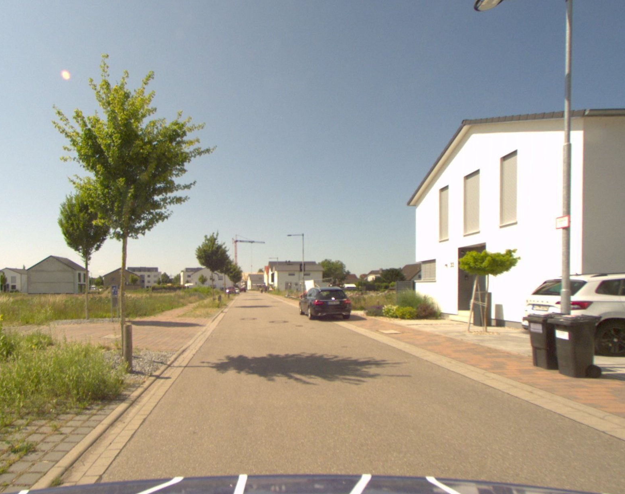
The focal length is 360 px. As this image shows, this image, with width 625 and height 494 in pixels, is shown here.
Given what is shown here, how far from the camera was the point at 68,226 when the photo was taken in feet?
45.1

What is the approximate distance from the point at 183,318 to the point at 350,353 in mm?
11152

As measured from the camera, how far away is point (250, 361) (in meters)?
7.85

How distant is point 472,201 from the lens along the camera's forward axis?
15602 millimetres

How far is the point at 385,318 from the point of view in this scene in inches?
674

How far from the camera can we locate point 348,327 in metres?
14.3

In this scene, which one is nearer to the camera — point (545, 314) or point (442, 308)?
point (545, 314)

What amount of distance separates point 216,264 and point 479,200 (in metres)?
18.3

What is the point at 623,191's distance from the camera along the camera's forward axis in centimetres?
1101

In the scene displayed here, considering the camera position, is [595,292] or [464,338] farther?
[464,338]

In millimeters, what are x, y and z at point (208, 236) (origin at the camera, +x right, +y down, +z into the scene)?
(-8313, -789, 27805)

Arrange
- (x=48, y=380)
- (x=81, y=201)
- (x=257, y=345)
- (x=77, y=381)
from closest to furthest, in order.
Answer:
(x=48, y=380) < (x=77, y=381) < (x=81, y=201) < (x=257, y=345)

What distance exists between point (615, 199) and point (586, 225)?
958 mm

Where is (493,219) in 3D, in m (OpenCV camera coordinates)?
(5.92, -0.83, 14.11)

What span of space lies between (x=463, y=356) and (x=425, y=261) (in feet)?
34.3

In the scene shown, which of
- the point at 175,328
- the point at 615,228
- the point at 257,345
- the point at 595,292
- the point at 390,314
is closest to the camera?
the point at 595,292

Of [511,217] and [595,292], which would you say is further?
[511,217]

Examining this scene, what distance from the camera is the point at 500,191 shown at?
13907 mm

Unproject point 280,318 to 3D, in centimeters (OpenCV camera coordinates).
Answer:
(-174, 358, 1787)

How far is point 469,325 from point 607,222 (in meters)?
5.18

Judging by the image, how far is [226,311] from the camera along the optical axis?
22938 mm

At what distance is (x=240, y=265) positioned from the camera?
63.9 metres

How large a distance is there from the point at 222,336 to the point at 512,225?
1008 centimetres
